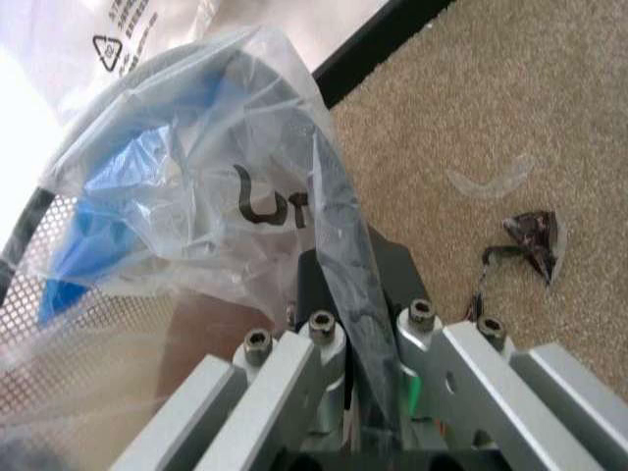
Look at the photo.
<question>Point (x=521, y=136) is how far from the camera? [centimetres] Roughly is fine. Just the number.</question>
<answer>30</answer>
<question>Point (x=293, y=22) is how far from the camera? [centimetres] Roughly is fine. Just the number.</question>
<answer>36</answer>
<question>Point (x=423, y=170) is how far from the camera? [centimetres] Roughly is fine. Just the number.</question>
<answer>35</answer>
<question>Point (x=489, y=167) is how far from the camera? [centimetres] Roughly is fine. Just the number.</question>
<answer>31</answer>
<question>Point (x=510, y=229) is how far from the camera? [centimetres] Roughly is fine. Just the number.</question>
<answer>29</answer>
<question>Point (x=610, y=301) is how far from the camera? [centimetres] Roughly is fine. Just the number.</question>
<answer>24</answer>
